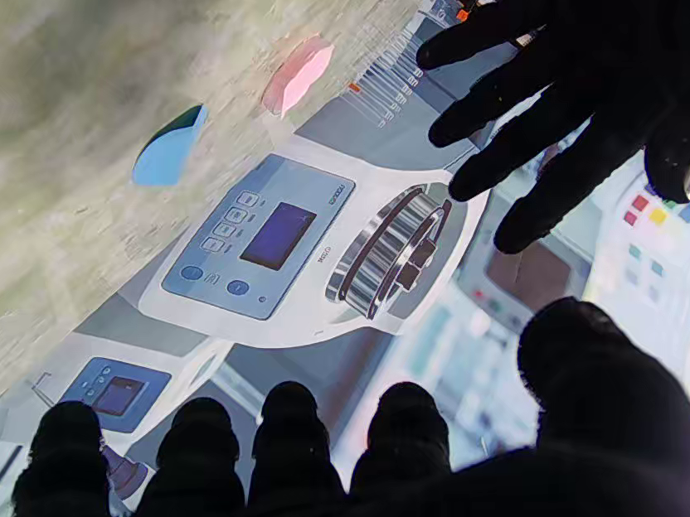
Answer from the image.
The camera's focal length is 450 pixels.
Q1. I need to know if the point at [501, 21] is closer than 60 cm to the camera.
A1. Yes.

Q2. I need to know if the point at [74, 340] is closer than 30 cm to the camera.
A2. No.

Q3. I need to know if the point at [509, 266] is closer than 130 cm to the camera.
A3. Yes.

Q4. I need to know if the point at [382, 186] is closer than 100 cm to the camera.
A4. Yes.

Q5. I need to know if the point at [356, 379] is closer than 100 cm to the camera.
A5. Yes.

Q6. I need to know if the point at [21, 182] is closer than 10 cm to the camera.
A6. No.

